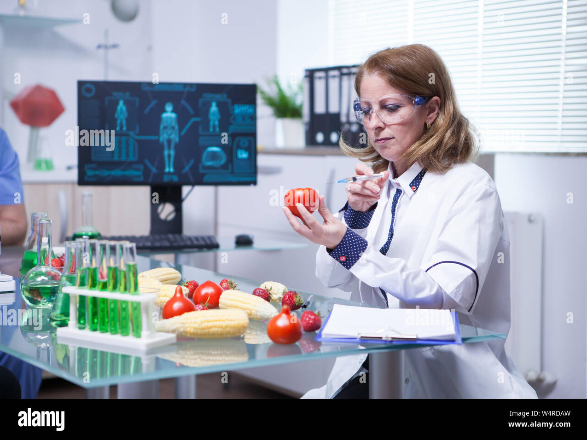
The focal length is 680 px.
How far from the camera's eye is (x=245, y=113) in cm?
286

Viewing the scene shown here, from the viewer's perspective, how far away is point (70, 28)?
167 inches

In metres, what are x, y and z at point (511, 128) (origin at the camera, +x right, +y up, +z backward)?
(0.89, 0.38, -2.79)

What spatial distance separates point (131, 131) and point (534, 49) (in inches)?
64.0

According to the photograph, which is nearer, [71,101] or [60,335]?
[60,335]

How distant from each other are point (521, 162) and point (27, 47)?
9.96ft

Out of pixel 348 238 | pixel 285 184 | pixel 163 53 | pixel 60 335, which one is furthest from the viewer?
pixel 163 53

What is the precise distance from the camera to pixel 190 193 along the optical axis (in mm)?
3796

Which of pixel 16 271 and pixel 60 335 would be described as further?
pixel 16 271

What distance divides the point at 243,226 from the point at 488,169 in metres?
1.36

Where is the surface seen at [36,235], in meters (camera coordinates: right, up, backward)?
(-0.61, -0.04, -1.63)

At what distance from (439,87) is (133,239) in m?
1.41

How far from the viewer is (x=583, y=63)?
2.54m

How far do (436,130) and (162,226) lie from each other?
1.51 meters

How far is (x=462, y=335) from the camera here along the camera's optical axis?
4.02 feet

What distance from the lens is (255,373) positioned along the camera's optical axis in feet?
11.5

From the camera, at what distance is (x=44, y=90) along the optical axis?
414 centimetres

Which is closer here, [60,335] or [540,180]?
[60,335]

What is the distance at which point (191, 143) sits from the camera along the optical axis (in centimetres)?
282

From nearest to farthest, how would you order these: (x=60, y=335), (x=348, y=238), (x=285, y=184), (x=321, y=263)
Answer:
(x=60, y=335), (x=348, y=238), (x=321, y=263), (x=285, y=184)

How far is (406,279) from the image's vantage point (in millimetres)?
1479

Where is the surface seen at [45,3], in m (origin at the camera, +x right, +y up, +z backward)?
(-1.50, 1.31, -4.13)
